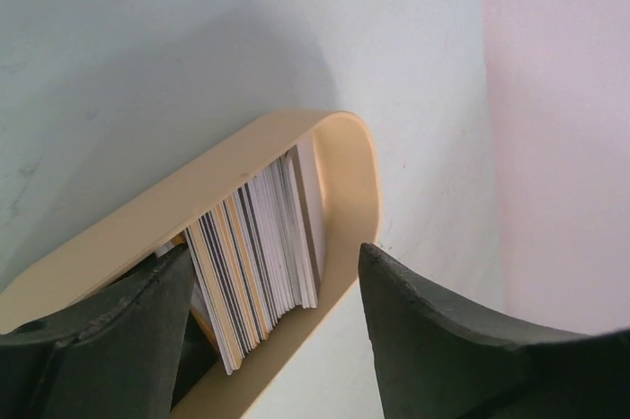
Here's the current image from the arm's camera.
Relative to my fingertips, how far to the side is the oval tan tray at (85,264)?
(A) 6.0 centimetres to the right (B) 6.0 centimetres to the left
B
